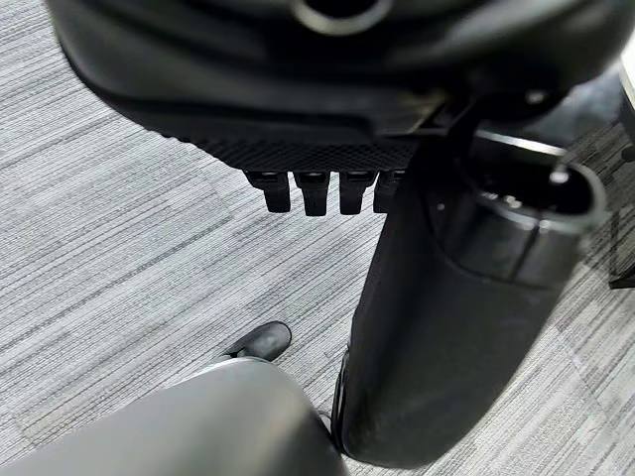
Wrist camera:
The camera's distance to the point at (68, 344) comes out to 54.0 cm.
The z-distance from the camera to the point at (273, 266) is 63.4 cm.
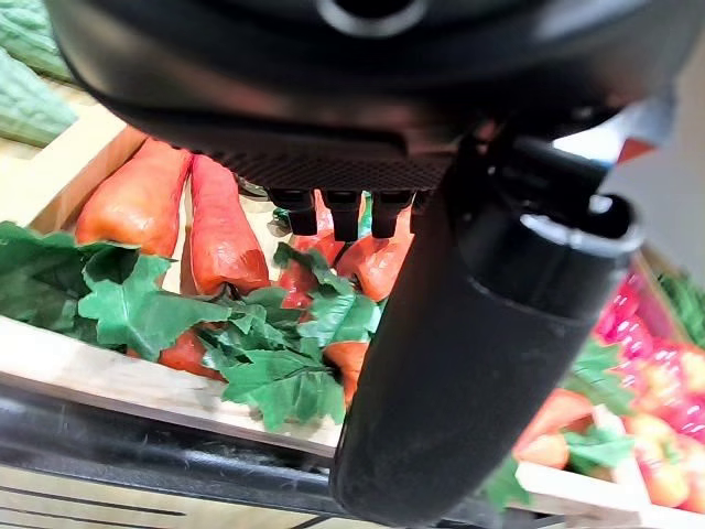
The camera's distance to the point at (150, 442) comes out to 13.3 cm.
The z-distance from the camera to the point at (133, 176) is 16.9 cm.
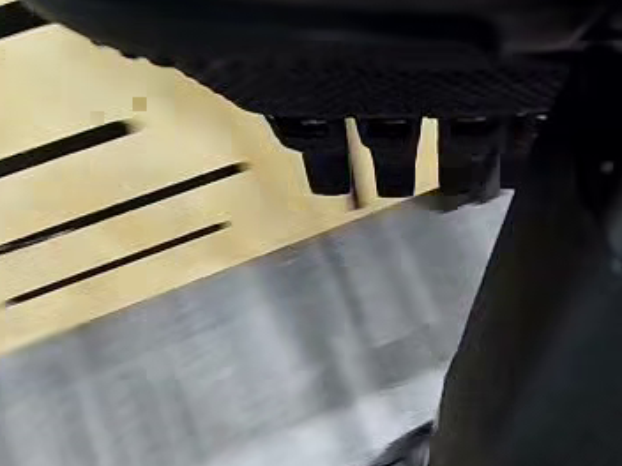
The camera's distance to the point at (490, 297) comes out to 6.8 cm.
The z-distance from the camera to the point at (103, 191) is 41.8 cm.
